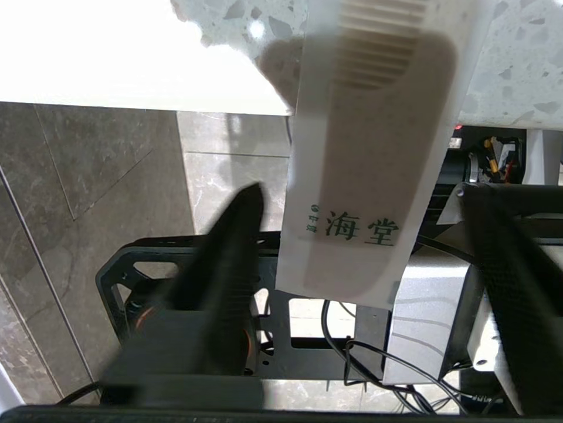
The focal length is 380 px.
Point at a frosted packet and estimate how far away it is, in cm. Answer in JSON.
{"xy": [363, 246], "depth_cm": 11.1}
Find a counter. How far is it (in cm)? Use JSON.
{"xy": [532, 77], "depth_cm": 8.9}
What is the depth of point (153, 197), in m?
0.89
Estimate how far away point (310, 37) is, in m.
0.08
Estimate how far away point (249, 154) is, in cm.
104.6
